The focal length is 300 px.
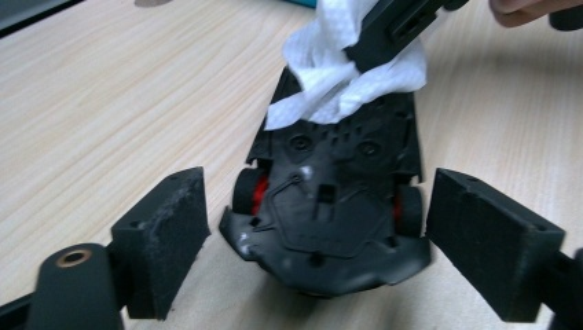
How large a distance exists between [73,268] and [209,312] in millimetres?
74

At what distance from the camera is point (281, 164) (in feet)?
0.354

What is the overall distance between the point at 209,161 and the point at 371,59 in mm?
100

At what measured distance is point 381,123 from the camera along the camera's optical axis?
0.127m

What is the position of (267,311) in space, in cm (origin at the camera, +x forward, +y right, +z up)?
(11.7, -0.9, -5.7)

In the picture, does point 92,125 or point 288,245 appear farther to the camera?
point 92,125

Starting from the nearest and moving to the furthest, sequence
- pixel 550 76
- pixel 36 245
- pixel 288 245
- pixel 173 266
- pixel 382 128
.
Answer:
1. pixel 173 266
2. pixel 288 245
3. pixel 382 128
4. pixel 36 245
5. pixel 550 76

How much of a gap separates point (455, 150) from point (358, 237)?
3.76 inches

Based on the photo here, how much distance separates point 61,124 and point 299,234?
0.199m

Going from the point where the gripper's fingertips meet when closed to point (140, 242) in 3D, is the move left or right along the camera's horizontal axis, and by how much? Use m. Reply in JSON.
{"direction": "left", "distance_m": 0.041}

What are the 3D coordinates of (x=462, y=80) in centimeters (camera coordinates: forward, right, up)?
(19.4, 11.2, 5.5)

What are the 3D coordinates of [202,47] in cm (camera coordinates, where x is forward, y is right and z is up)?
(25.2, -7.5, 10.0)

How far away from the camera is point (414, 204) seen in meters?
0.089

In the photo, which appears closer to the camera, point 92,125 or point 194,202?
point 194,202

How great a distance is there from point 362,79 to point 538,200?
99mm

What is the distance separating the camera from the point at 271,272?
96 mm

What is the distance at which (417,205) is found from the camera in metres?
0.088

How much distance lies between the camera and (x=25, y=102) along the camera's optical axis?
0.225m

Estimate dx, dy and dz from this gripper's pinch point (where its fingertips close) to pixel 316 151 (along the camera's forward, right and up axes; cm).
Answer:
(0.7, 0.1, 1.3)

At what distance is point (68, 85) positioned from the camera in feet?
0.768

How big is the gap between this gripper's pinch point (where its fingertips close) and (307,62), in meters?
0.055

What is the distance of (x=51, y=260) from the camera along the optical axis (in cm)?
5.9

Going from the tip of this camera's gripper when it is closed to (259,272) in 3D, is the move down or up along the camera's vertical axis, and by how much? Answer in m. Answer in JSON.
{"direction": "down", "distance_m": 0.038}

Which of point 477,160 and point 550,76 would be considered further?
point 550,76

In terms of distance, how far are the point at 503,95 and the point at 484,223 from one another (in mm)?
150

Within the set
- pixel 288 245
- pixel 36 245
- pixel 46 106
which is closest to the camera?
pixel 288 245

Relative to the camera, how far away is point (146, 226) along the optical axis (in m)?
0.064
